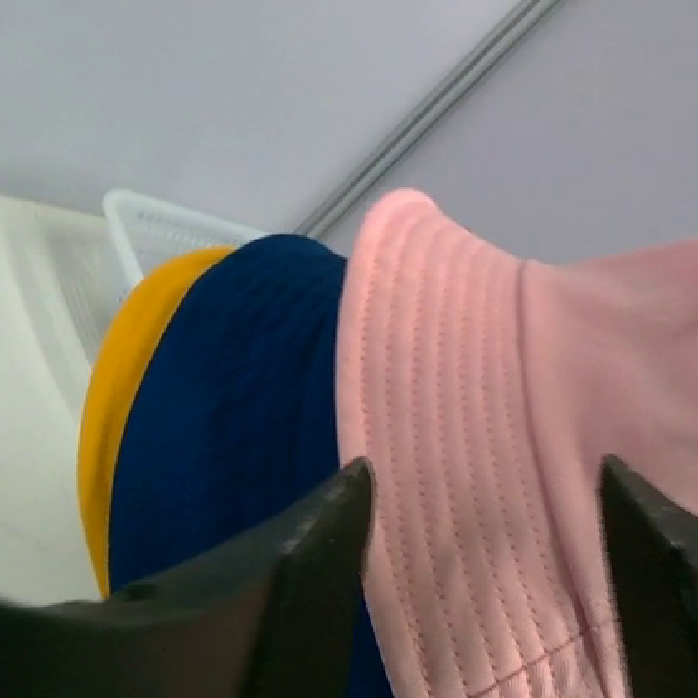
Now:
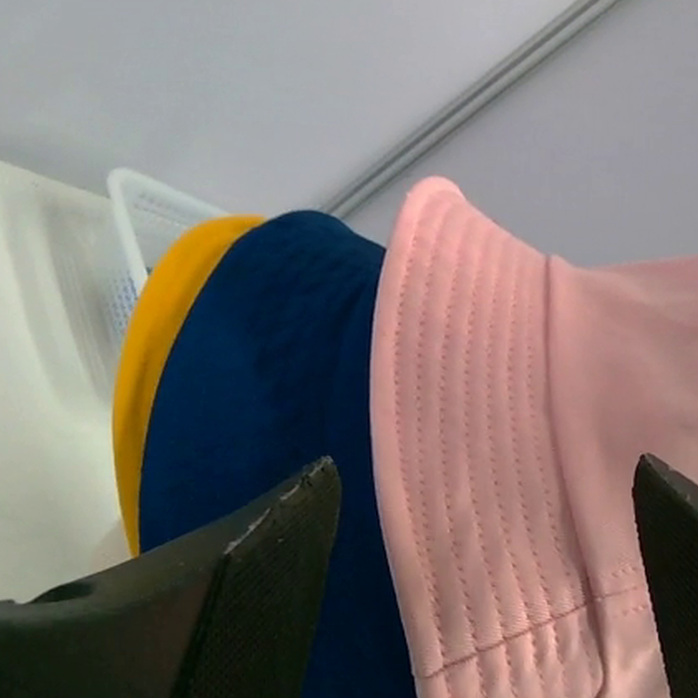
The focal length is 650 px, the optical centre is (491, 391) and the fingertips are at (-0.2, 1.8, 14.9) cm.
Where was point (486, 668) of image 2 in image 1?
out of view
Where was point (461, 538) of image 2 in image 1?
[445, 577]
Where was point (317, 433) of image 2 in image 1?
[287, 475]
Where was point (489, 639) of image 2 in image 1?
[481, 684]
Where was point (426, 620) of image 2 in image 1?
[413, 673]
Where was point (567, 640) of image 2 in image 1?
[564, 674]
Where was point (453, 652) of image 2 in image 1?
out of view
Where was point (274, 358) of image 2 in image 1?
[235, 409]
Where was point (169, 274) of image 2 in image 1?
[133, 318]
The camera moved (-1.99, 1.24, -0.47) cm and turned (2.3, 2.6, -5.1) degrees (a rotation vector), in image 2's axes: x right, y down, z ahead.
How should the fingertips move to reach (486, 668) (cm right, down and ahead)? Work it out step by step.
Same point in image 1: out of view, so can't triangulate
Depth ≈ 17.5 cm
Right of the camera = (x − centre x) × depth / focal length = (486 − 491) × 17.5 / 650 = -0.1 cm
Down from the camera = (y − centre y) × depth / focal length = (668 − 391) × 17.5 / 650 = 7.5 cm
From the fingertips = (right, down, depth) − fingertips = (-0.1, 7.5, 17.5) − (-0.2, 1.8, 14.9) = (0.1, 5.7, 2.6) cm
Would closing now pinch that exact spot? no
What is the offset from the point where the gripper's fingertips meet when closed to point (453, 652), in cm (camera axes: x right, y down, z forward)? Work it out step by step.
Same point in image 1: out of view, so can't triangulate
Depth ≈ 17.2 cm
Right of the camera = (x − centre x) × depth / focal length = (453 − 491) × 17.2 / 650 = -1.0 cm
Down from the camera = (y − centre y) × depth / focal length = (652 − 391) × 17.2 / 650 = 6.9 cm
From the fingertips = (right, down, depth) − fingertips = (-1.0, 6.9, 17.2) − (-0.2, 1.8, 14.9) = (-0.8, 5.1, 2.3) cm
Would closing now pinch that exact spot? no
